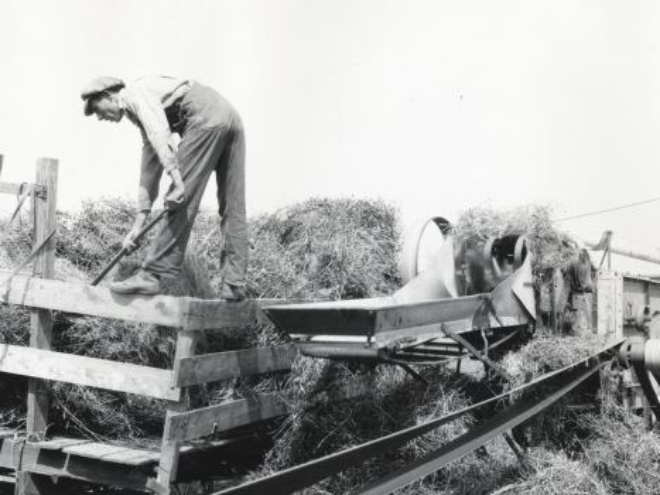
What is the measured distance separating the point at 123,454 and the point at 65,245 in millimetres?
1945

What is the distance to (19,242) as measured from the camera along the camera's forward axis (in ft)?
19.4

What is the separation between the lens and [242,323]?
5.16 metres

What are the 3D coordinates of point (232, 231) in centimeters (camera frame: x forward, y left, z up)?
(537, 64, 11)

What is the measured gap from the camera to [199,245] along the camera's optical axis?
21.1ft

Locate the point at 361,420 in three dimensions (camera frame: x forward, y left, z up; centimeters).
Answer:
(556, -21, -120)

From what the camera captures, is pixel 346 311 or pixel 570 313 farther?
pixel 570 313

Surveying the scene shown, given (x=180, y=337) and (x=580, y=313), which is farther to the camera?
(x=580, y=313)

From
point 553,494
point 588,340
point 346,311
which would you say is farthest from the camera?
point 588,340

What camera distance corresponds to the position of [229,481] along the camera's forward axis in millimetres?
6019

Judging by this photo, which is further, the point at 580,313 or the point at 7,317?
the point at 580,313

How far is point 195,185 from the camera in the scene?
509cm

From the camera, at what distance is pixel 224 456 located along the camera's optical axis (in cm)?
573

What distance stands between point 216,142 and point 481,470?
2824 millimetres

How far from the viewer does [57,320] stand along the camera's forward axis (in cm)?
537

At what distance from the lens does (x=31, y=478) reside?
4.89 meters

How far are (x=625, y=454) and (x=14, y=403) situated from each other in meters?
4.12

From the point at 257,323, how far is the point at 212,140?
1319mm

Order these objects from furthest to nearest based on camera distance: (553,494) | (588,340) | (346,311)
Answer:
1. (588,340)
2. (553,494)
3. (346,311)

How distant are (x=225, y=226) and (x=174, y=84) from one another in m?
0.97

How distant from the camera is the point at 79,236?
239 inches

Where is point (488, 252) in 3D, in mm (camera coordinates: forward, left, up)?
(5963, -1175, -37)

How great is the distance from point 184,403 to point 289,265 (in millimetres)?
2033
